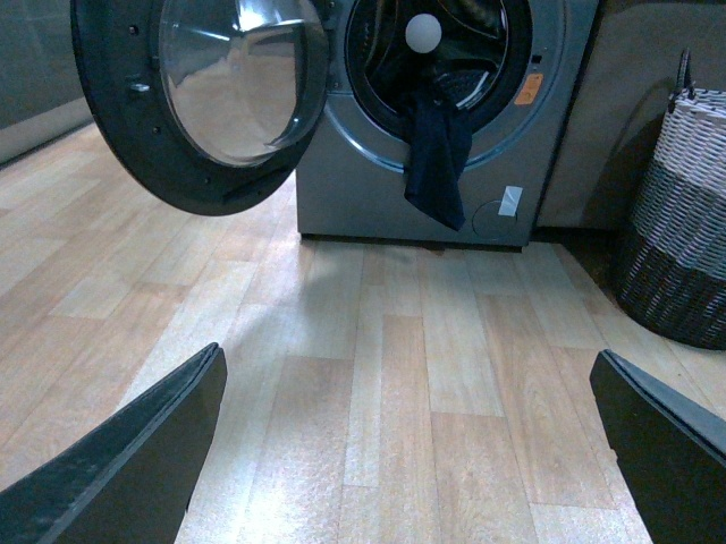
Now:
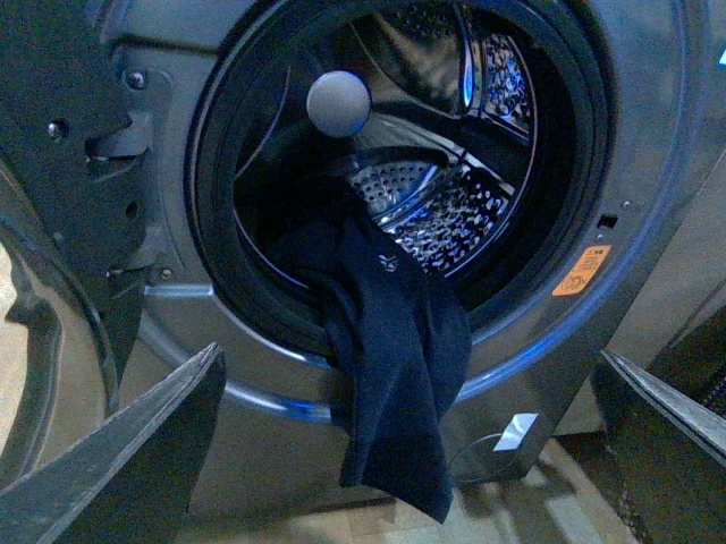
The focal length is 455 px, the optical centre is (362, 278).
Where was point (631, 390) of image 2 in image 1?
on the gripper
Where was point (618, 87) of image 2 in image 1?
out of view
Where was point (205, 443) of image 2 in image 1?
on the gripper
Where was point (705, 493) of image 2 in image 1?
on the gripper
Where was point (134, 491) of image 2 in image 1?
on the gripper
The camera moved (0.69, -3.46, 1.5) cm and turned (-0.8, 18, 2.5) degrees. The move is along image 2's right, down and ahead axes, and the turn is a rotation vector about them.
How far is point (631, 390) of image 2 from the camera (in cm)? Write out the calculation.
Match in image 1: it moves with the camera, so can't triangulate
Depth ≈ 8.6 cm
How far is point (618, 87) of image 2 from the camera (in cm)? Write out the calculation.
Match in image 1: out of view, so can't triangulate
Depth ≈ 35.4 cm
